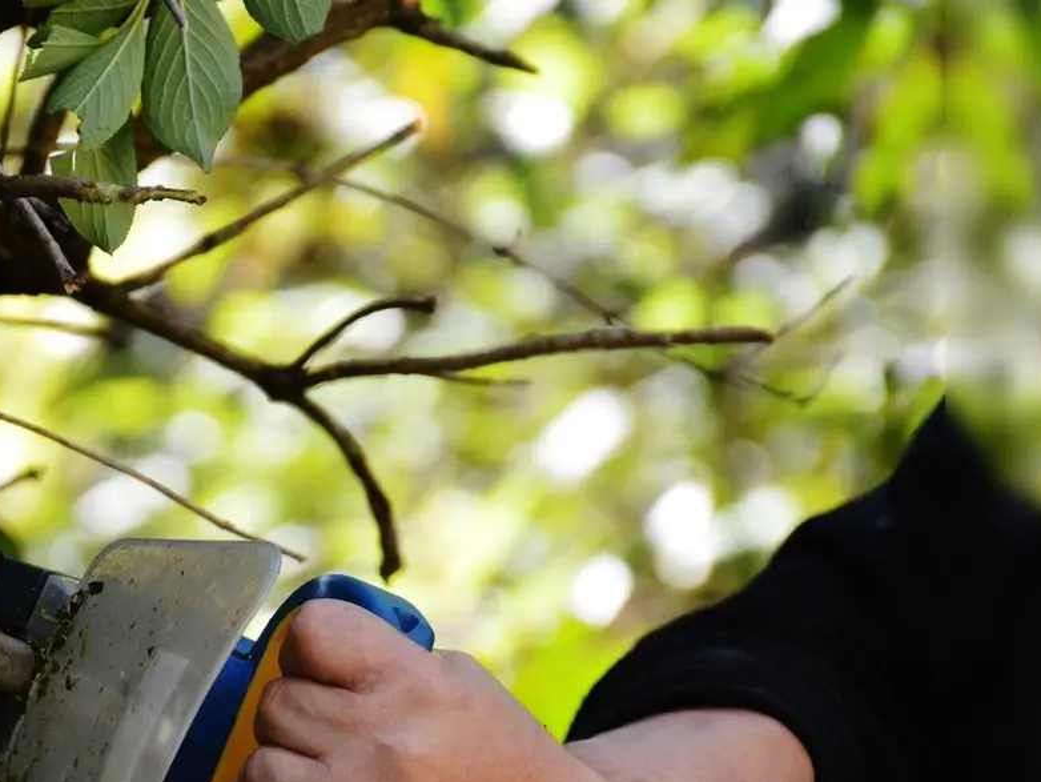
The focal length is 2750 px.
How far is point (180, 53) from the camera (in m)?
0.97
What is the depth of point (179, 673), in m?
1.04
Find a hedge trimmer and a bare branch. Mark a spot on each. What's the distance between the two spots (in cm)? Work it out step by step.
Hedge trimmer: at (16, 684), depth: about 107.3 cm
Bare branch: at (538, 353), depth: about 135.5 cm
Gap across the image: about 28.7 cm
Depth gap = 135.5 - 107.3 = 28.2 cm
Distance = sqrt(gap across the image^2 + depth gap^2) = sqrt(28.7^2 + 28.2^2) = 40.2 cm
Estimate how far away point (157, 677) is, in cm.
104.2
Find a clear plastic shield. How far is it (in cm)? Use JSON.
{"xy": [120, 712], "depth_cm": 104.3}
